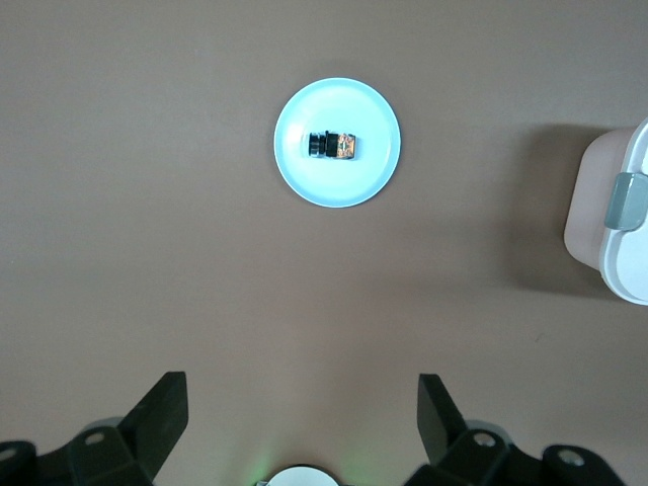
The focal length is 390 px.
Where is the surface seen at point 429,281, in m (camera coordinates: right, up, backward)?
(0.164, -0.055, -0.629)

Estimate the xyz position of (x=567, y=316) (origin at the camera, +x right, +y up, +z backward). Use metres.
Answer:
(0.390, -0.112, -0.631)

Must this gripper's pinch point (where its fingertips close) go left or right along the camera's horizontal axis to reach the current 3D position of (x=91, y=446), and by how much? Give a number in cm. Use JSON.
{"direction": "left", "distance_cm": 5.1}

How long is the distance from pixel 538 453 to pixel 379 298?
0.400m

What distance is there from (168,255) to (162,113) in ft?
0.724

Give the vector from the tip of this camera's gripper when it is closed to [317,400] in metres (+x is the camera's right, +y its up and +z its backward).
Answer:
(-0.007, -0.202, -0.512)

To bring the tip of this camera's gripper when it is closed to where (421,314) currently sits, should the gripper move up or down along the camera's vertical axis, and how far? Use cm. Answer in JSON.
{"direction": "down", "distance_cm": 4.7}

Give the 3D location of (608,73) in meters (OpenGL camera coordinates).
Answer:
(0.404, 0.250, -0.560)

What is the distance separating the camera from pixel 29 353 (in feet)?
2.225

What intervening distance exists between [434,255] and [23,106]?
677 millimetres

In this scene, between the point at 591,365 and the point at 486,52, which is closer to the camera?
the point at 486,52

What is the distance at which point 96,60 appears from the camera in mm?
581

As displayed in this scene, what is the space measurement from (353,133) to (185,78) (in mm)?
264

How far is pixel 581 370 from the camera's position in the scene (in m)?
0.648

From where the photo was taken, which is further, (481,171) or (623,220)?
(481,171)

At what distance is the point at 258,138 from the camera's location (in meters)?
0.596

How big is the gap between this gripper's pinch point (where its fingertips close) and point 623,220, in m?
0.457

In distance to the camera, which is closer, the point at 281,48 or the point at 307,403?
the point at 281,48

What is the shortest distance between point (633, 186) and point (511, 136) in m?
0.187

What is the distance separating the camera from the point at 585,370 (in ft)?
2.125

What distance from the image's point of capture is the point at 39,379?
687mm

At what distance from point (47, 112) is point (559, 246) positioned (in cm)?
82.1

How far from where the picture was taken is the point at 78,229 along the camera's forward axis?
0.632 metres

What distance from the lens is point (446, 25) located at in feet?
1.823

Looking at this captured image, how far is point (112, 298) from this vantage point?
25.71 inches

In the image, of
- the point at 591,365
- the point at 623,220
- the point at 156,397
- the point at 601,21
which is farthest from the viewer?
the point at 591,365

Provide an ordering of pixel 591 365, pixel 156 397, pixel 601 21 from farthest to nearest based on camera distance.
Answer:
1. pixel 591 365
2. pixel 601 21
3. pixel 156 397
